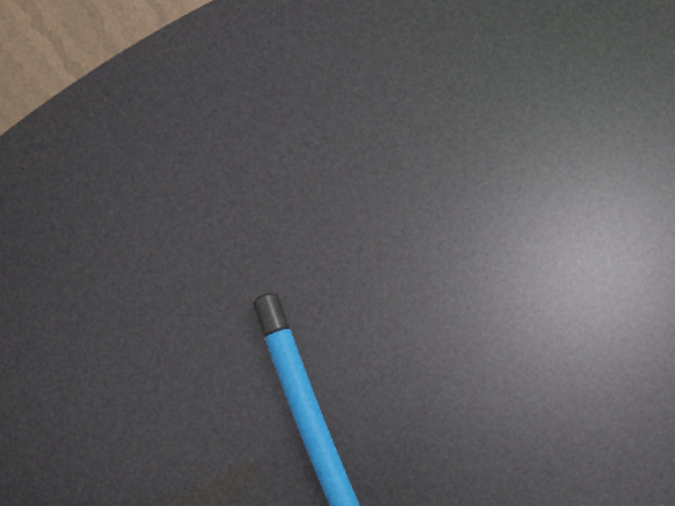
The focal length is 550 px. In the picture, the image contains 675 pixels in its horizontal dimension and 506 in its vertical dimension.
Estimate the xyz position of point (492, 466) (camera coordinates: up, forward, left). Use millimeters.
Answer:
(-68, 162, -48)

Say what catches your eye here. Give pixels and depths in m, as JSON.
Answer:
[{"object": "pen", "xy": [312, 424], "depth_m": 0.161}]

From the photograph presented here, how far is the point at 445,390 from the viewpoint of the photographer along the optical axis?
0.556ft

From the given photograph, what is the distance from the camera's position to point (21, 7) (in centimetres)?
46.5

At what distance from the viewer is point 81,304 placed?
0.186m

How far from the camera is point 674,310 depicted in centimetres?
17.0

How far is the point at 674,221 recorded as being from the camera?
0.589 ft

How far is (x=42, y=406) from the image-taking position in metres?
0.177

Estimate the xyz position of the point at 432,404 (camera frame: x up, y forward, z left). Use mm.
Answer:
(-48, 169, -29)

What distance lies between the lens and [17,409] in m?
0.177

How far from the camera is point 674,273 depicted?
174 mm
